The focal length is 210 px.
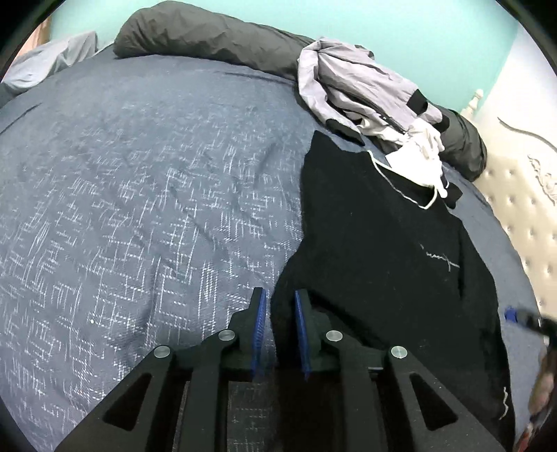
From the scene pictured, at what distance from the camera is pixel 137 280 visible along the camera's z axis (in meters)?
0.100

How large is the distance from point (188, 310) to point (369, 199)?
207 mm

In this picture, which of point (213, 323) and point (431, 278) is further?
point (431, 278)

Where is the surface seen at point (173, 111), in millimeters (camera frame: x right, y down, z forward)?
(-140, -168, 222)

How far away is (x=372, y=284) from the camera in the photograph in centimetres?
15.6

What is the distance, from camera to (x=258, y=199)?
0.175 metres

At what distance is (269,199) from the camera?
17.9 centimetres

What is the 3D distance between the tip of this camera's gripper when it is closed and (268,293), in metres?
0.007

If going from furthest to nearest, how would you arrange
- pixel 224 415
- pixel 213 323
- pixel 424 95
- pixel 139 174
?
1. pixel 424 95
2. pixel 139 174
3. pixel 213 323
4. pixel 224 415

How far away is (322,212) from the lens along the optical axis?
0.184 meters

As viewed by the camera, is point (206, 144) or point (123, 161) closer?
point (123, 161)

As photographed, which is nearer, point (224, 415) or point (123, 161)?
point (224, 415)

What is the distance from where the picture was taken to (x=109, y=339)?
75 millimetres

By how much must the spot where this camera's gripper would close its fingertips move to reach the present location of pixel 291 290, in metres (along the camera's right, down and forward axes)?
(0.008, -0.001, 0.002)

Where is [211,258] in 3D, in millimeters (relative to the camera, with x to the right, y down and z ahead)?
(-43, 13, 128)

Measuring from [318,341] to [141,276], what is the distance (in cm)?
10.0

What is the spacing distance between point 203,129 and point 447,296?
33.8cm

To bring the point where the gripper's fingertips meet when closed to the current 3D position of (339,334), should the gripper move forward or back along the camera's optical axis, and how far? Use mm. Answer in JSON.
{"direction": "back", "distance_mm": 55}

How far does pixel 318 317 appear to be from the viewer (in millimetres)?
91

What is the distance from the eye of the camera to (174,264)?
116 mm

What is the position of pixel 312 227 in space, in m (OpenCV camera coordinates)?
(0.026, -0.008, 0.171)

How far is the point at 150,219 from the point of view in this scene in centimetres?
12.5

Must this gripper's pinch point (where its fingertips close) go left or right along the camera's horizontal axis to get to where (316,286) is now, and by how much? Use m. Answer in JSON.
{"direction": "right", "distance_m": 0.025}

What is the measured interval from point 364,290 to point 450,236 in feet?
0.884

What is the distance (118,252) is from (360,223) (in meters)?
0.196

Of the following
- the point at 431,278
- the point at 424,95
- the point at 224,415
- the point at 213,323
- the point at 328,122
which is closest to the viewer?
the point at 224,415

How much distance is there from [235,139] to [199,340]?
20.8 cm
